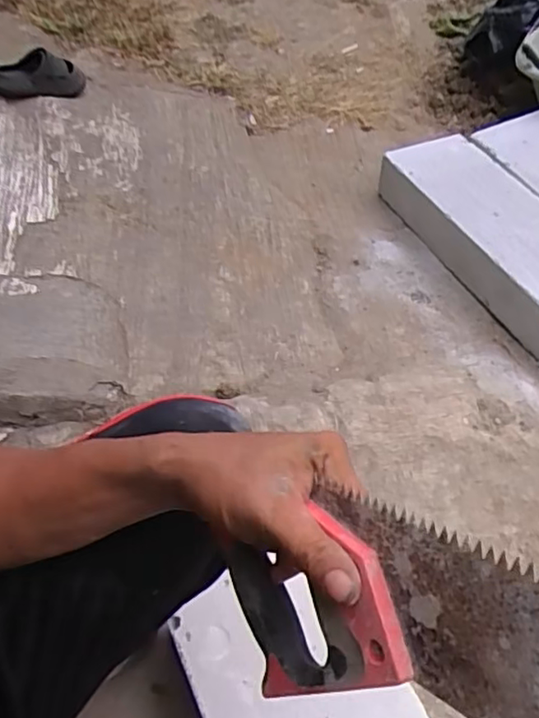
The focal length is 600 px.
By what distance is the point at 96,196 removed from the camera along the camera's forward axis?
1102 millimetres

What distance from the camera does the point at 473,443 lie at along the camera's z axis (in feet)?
2.928

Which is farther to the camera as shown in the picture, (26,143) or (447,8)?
(447,8)

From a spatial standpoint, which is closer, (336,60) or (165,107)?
(165,107)

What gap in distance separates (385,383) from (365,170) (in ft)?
1.995

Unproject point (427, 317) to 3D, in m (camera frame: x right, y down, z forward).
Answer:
(0.286, -0.074, 1.084)

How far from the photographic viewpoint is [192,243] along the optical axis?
1.116 m

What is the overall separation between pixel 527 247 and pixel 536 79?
48.1 centimetres

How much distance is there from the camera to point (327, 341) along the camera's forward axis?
1040 mm

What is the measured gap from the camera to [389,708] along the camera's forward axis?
1.885ft

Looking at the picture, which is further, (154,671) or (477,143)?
(477,143)

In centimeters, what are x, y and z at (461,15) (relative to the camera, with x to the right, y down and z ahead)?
(52.7, -94.3, 166.6)

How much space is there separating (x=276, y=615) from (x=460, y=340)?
78.6cm

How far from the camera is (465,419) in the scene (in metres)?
0.918

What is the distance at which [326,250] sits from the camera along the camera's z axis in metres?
1.178

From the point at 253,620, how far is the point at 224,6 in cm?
170.6

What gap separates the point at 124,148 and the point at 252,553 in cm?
100.0

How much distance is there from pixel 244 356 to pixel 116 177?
0.446 metres

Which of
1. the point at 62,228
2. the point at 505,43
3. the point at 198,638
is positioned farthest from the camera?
the point at 505,43

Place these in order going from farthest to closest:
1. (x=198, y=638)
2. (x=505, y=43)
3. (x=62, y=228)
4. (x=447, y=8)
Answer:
(x=447, y=8) → (x=505, y=43) → (x=62, y=228) → (x=198, y=638)

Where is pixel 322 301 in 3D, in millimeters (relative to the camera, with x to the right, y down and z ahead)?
(98, -105, 1099)

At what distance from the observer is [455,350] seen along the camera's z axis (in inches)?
40.55

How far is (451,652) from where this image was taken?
26.5cm
